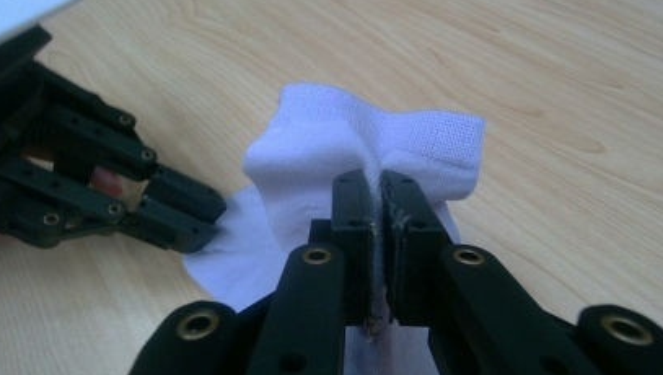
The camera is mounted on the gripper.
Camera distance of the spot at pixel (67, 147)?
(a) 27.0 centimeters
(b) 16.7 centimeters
(b) 16.7 centimeters

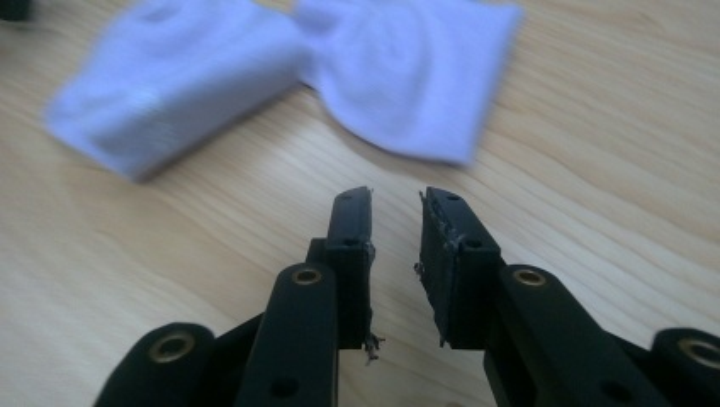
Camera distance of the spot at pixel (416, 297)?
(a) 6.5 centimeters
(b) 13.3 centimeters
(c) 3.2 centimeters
(b) 13.3 centimeters

